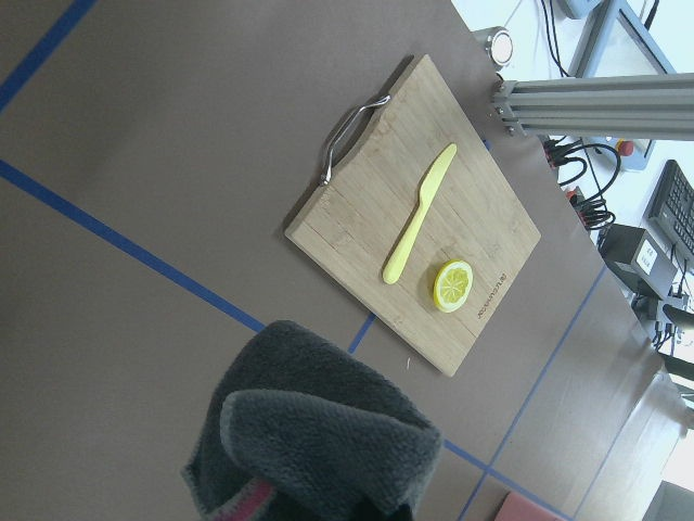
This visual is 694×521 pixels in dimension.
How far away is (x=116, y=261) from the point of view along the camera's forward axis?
40.7cm

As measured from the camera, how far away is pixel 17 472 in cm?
40.1

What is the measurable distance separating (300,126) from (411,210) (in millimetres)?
158

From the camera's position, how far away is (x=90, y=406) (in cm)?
42.2

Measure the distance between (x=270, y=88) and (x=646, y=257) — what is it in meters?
0.93

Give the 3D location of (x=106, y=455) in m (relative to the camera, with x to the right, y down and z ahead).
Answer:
(-0.210, 0.168, 0.440)

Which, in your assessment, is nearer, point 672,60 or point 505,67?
point 505,67

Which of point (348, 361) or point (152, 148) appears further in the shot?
point (152, 148)

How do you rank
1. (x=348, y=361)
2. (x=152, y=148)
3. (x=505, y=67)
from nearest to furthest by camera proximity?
(x=348, y=361) → (x=152, y=148) → (x=505, y=67)

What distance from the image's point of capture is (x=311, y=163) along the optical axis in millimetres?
490

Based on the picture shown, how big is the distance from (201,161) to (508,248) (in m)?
0.42

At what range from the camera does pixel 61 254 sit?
383mm

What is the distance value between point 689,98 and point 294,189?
0.36 metres

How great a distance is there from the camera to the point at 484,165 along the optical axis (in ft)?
2.00

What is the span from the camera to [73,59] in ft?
1.17

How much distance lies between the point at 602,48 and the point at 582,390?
602 mm

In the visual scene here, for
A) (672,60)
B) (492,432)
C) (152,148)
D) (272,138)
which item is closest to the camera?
(152,148)

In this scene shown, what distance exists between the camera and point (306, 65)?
1.518ft

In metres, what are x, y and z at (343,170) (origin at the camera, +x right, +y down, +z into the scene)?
(-0.004, -0.091, 0.494)

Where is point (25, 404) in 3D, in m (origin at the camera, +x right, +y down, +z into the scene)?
(-0.252, 0.110, 0.393)

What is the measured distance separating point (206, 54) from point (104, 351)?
258 millimetres

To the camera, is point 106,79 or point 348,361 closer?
point 348,361

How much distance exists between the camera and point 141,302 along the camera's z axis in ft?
1.40
